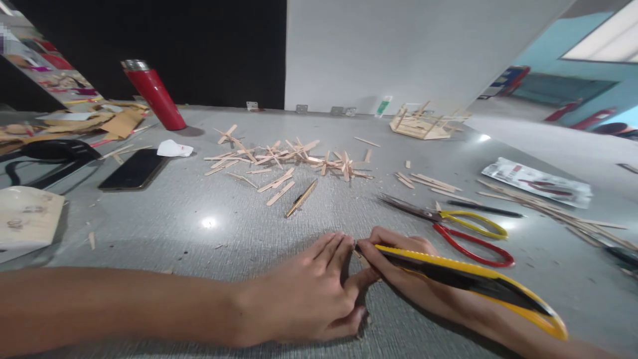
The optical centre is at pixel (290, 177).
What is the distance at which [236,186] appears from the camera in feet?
1.109

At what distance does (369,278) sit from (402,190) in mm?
245

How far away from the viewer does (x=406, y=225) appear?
0.280 metres

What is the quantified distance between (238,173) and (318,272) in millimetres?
288

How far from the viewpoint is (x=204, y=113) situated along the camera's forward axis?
2.113 feet

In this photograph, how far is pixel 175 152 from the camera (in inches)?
15.61

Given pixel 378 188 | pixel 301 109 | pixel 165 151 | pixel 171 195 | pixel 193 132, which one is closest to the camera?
pixel 171 195

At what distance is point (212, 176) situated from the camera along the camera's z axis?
1.177 ft

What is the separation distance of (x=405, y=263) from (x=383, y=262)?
26 mm

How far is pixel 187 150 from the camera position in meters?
0.410

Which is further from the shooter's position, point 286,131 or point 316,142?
point 286,131

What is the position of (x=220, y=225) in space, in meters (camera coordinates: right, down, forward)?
(-0.115, 0.104, 0.266)

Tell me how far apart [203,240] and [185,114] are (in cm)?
64.4

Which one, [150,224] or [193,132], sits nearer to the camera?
[150,224]

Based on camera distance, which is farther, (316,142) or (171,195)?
(316,142)

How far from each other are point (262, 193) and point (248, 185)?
43 mm

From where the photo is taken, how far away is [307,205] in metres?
0.307

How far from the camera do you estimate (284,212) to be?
0.960 ft

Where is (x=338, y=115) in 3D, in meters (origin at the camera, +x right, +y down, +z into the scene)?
(0.210, -0.357, 0.700)

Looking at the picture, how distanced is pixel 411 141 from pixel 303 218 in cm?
51.9

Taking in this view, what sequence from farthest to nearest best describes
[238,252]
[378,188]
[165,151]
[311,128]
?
[311,128]
[165,151]
[378,188]
[238,252]

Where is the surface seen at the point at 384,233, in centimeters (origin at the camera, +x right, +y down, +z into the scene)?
(11.8, 9.2, 20.1)

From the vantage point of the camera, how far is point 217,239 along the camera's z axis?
9.76 inches
